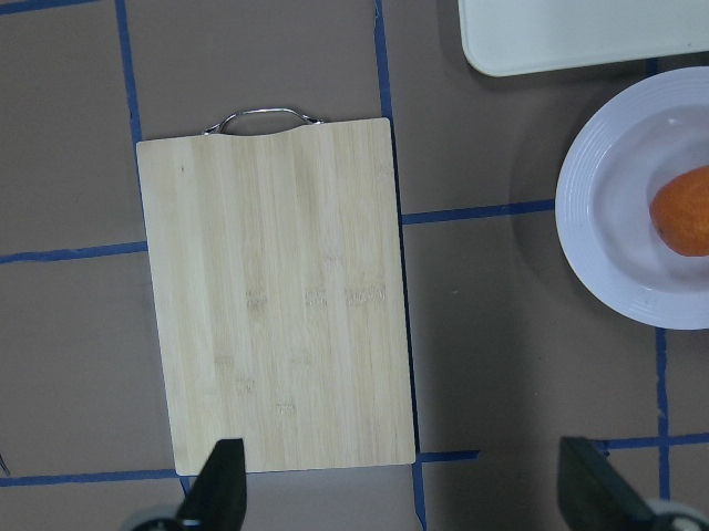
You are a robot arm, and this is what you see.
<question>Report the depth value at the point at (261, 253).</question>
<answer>19.0 in.</answer>
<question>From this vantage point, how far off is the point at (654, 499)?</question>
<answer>19.6 in.</answer>
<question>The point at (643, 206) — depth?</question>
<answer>18.5 in.</answer>
